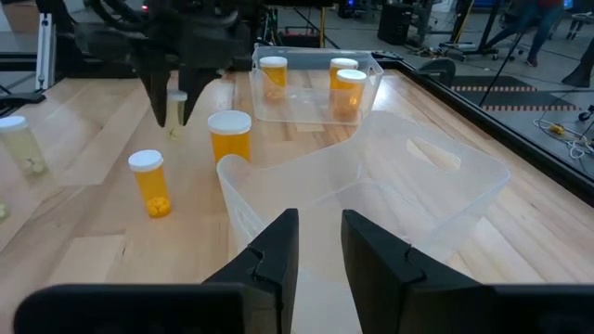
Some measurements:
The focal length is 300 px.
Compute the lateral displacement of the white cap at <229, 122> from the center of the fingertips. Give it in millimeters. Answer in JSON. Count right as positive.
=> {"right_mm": -78}
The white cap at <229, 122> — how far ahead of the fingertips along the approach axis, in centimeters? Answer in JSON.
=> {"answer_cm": 21.6}
